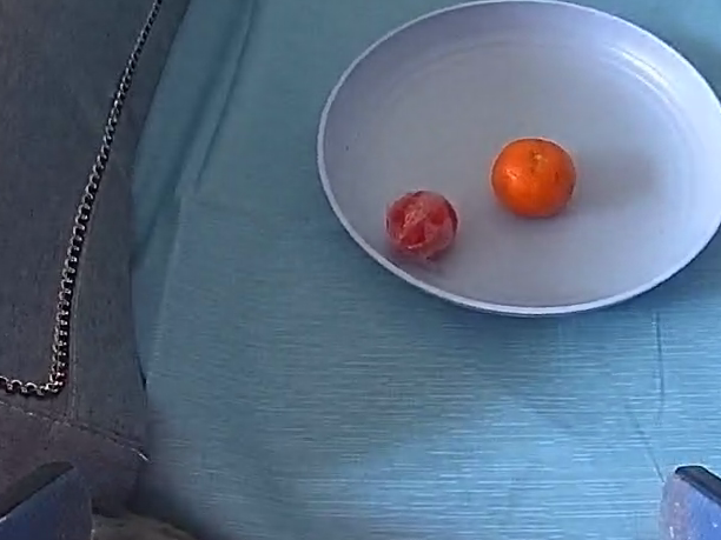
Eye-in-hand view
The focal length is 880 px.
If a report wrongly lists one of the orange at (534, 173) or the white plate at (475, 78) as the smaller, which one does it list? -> The white plate
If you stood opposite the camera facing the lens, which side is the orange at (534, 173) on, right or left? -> Left
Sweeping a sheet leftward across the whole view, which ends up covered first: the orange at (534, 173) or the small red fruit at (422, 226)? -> The orange
